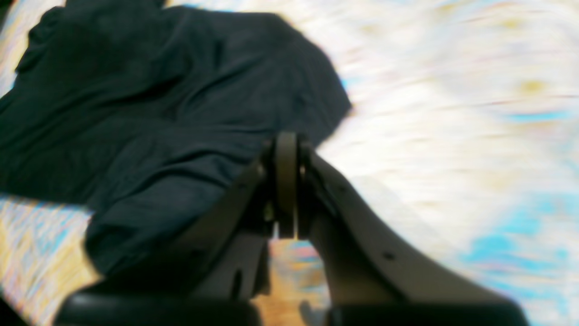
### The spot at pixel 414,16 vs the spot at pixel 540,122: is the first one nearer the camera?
no

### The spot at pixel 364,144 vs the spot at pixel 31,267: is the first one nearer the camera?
yes

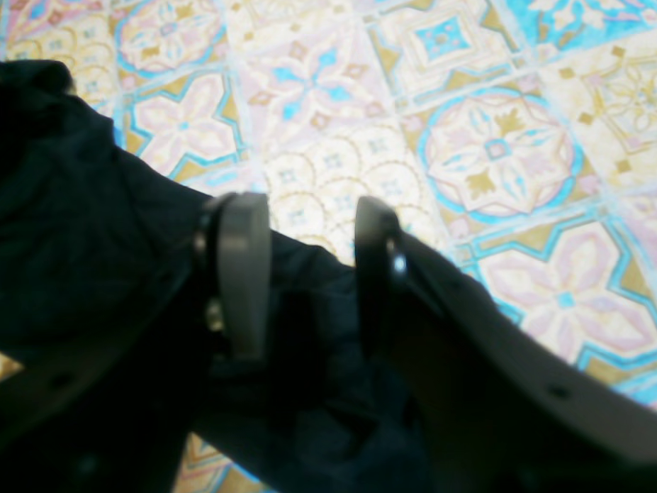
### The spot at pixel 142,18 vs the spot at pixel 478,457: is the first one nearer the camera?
no

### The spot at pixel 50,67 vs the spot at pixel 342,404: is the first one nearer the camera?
no

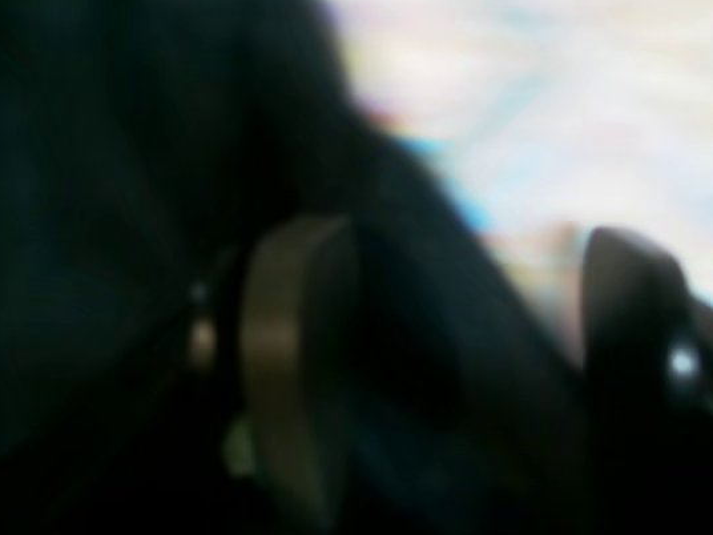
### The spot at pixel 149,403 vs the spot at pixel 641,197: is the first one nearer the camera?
yes

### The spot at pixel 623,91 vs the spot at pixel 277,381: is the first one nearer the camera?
no

